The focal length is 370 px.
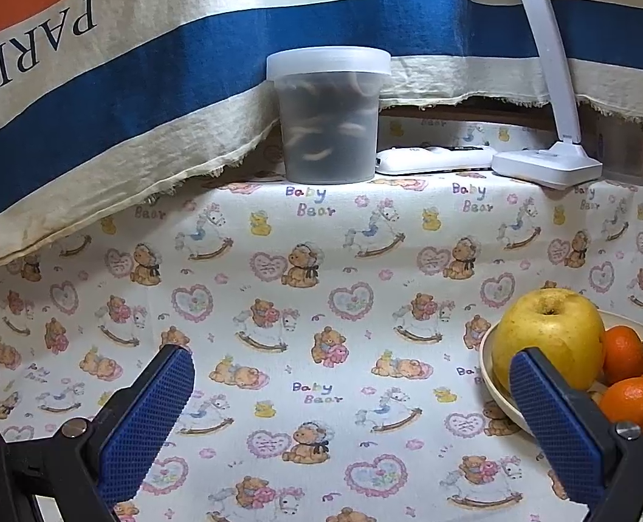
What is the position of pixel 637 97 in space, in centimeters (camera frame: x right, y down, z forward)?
(29.8, -15.2, 23.3)

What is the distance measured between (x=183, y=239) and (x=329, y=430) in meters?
0.18

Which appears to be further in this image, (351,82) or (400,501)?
(351,82)

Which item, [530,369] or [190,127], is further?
[190,127]

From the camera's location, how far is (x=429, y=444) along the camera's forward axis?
0.21 meters

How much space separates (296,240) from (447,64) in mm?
202

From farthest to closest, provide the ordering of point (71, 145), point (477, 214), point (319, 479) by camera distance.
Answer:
point (477, 214) → point (71, 145) → point (319, 479)

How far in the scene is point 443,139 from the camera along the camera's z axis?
379 millimetres

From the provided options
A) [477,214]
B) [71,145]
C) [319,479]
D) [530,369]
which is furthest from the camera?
[477,214]

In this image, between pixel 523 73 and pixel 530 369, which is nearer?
pixel 530 369

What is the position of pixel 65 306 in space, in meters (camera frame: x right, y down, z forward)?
(-0.239, 0.046, 0.286)

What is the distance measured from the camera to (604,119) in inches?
12.28

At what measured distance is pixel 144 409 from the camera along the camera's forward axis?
0.08 metres

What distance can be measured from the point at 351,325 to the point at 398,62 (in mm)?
234

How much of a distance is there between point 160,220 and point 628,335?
37.3cm

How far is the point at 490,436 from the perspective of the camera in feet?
0.69

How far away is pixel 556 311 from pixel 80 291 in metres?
0.38

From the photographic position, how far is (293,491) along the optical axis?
183mm

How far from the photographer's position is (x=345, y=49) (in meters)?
0.24

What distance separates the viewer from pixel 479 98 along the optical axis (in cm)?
37.6

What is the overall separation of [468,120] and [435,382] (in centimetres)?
29.6

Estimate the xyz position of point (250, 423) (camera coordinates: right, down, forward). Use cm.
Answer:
(-5.0, 11.3, 23.8)

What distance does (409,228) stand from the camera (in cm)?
28.3
